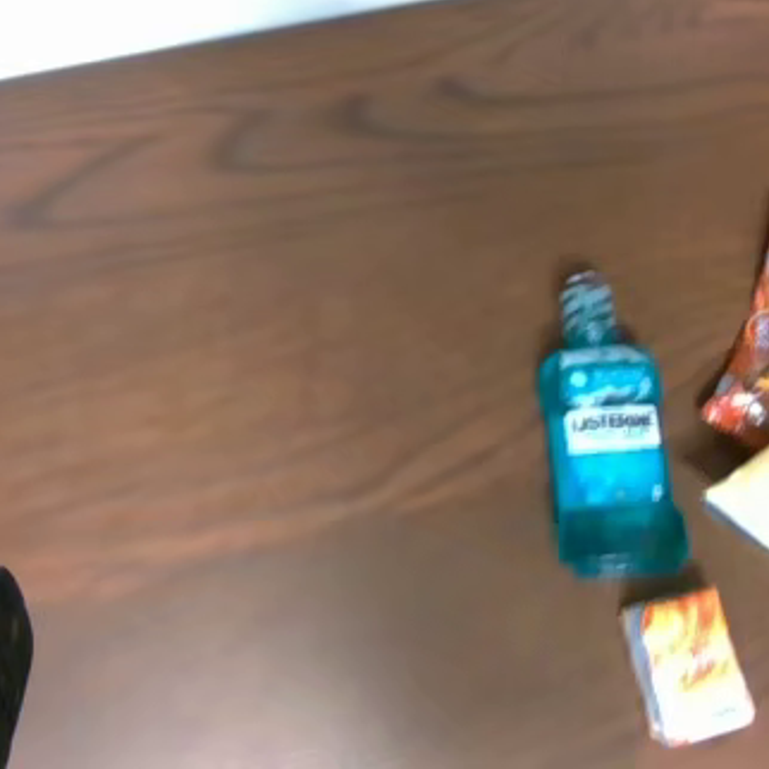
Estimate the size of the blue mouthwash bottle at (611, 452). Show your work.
Physical span ≈ 18.9 cm
Endpoints: (588, 272), (627, 575)
Apparent span = √((627 - 588)² + (575 - 272)²) = 305 px
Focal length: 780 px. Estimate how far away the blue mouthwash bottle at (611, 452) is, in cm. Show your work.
Depth = focal length × physical span / apparent span = 780 × 18.9 / 305 = 48.3 cm
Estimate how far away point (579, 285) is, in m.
0.50
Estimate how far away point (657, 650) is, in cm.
44.2
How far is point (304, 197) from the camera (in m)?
0.54
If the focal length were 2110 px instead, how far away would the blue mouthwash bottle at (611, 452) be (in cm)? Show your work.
Depth = focal length × physical span / apparent span = 2110 × 18.9 / 305 = 130.8 cm
